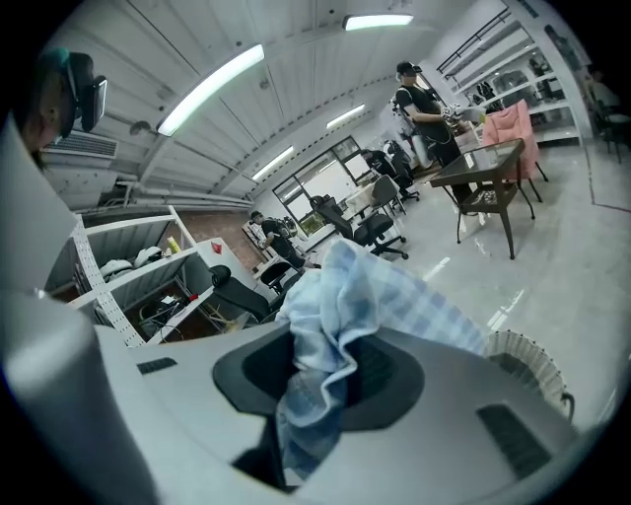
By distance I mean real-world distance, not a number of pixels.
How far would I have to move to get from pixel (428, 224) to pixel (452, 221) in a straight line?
33.3 centimeters.
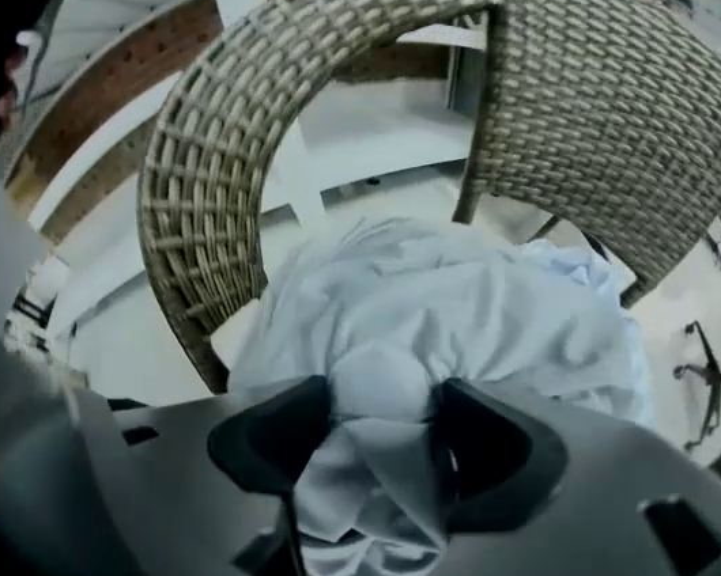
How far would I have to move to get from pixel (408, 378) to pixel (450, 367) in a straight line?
1.9 centimeters.
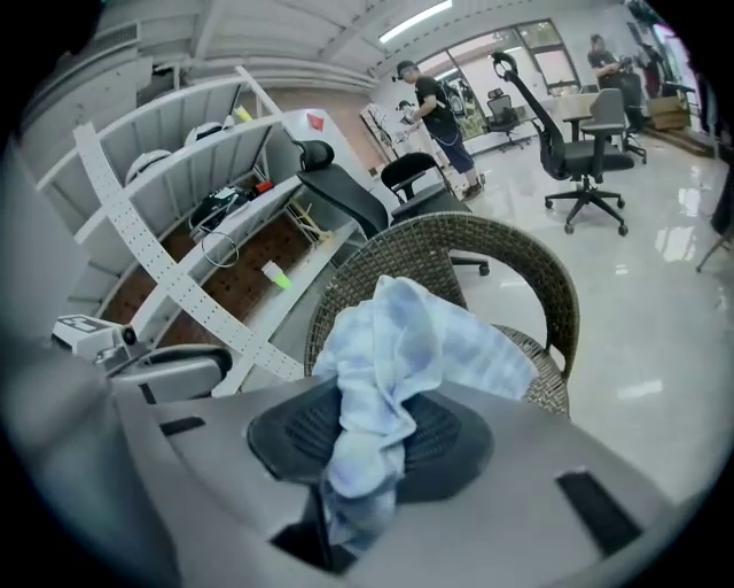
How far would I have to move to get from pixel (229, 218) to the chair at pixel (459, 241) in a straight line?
83.2 centimeters.
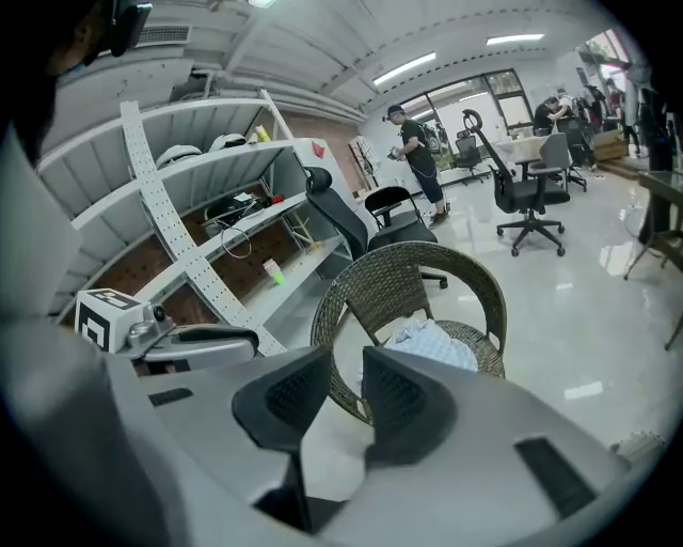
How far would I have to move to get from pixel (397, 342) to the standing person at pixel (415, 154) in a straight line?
208.2 centimeters.
